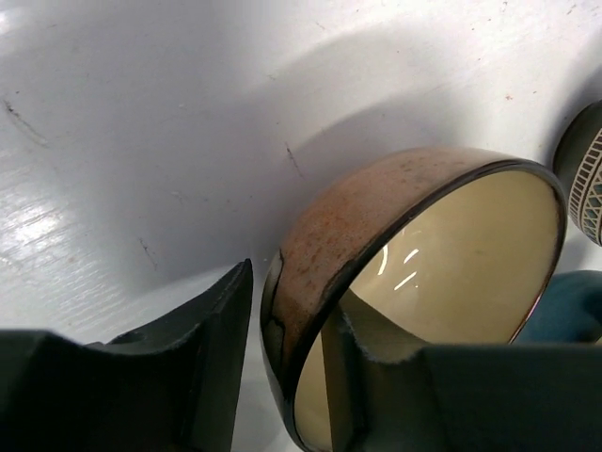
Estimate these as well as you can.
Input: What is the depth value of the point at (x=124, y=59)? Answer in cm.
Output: About 10 cm
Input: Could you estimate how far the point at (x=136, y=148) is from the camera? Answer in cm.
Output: About 12 cm
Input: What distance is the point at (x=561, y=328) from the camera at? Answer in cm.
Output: About 27 cm
